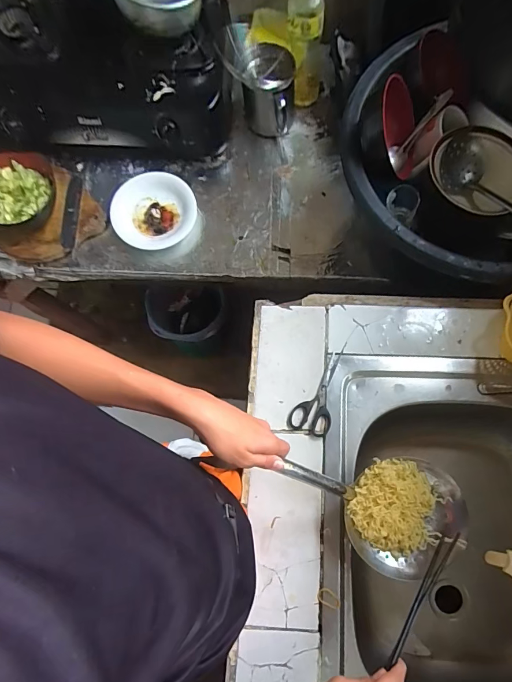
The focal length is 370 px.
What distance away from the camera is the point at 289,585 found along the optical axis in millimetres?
480

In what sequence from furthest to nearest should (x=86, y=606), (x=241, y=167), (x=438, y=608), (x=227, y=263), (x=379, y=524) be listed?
(x=241, y=167), (x=227, y=263), (x=438, y=608), (x=379, y=524), (x=86, y=606)

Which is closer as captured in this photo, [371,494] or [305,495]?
[371,494]

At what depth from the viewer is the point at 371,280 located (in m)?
0.901

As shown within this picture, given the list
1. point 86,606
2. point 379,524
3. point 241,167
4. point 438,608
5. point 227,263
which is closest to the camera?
point 86,606

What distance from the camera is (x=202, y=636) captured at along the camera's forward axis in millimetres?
308

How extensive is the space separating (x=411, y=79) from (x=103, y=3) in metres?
0.719

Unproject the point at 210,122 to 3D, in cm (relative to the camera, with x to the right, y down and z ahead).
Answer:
(-9.0, -46.3, 101.8)

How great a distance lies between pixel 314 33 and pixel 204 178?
38.4 cm

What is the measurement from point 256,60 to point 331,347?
76.0cm

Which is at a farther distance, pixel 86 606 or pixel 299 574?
pixel 299 574

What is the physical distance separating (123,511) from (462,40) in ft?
3.190

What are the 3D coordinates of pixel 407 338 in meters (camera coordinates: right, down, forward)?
(0.270, 0.007, 0.641)

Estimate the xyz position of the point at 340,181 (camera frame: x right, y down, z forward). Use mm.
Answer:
(224, -371, 1041)

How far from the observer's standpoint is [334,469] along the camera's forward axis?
56.1 cm

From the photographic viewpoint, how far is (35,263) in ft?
3.289

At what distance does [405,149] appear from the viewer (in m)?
0.787

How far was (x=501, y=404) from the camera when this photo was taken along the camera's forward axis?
574mm

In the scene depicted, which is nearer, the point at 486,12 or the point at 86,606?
the point at 86,606

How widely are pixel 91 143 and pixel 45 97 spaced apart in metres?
0.120

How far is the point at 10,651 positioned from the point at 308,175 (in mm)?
1076

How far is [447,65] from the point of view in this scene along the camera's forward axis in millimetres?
831

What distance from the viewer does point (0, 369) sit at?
0.707 feet
